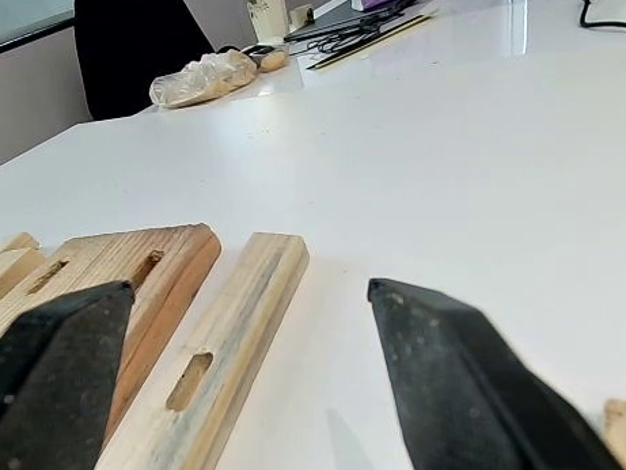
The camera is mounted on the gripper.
[request] Is the point at column 607, row 0 more distant from the camera than 20 centimeters?
(A) Yes
(B) No
[reply] A
[request] Is the point at column 183, row 359 more distant from the camera than 7 centimeters?
(A) Yes
(B) No
[reply] A
[request] Is the point at column 133, row 237 more distant from the camera than 60 centimeters?
(A) No
(B) Yes
[reply] A
